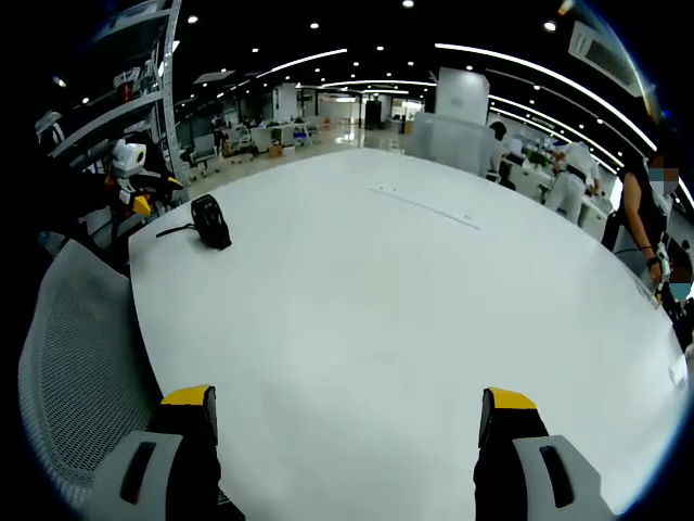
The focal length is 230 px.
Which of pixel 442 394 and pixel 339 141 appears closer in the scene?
pixel 442 394

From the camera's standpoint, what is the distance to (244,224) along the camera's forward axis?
0.415 m

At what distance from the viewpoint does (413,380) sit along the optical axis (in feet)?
0.652

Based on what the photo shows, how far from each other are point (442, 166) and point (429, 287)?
79.8 cm

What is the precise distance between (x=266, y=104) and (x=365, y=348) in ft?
20.532

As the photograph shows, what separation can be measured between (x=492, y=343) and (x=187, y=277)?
1.442ft

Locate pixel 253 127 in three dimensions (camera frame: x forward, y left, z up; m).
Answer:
(3.872, 2.093, 3.236)

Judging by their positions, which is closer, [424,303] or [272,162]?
[424,303]

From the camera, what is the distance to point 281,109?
172.43 inches

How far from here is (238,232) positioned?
1.276 ft

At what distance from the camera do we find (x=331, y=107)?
4690mm

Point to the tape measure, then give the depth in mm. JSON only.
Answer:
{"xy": [209, 220], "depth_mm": 336}

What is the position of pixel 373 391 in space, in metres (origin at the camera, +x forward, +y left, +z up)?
(0.191, -0.021, -0.104)

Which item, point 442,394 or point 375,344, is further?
point 375,344

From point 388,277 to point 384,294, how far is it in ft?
0.112

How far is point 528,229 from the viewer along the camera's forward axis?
1.534ft

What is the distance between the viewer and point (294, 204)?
1.564 feet

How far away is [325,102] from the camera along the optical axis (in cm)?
460.5
